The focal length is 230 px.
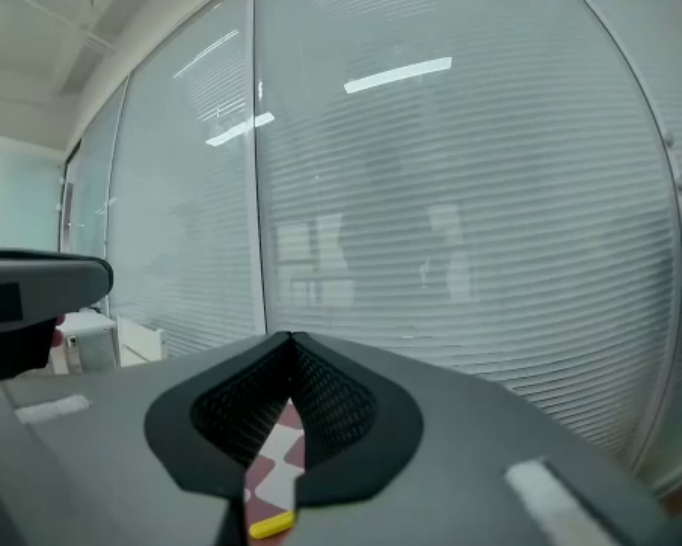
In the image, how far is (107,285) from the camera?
9.4 cm

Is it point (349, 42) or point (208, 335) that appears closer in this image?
point (349, 42)

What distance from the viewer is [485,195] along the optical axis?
389 millimetres

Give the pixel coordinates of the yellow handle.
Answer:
(272, 527)

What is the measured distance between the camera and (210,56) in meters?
0.51

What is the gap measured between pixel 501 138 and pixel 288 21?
2.257ft

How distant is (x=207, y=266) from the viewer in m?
0.60

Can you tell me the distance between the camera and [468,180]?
0.39 meters

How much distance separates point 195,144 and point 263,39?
419 mm

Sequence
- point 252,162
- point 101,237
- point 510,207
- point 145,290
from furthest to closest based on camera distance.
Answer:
1. point 101,237
2. point 145,290
3. point 252,162
4. point 510,207

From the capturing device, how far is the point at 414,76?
1.242 ft

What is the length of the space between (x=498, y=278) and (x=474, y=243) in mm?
80

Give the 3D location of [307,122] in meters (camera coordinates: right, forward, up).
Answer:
(-0.072, 0.462, 0.356)

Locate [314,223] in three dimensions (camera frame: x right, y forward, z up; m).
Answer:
(-0.057, 0.493, 0.108)

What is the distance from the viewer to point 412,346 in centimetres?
46.8

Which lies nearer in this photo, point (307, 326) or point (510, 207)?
point (510, 207)

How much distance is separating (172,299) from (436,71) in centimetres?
100.5

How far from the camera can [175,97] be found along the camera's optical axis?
573 mm
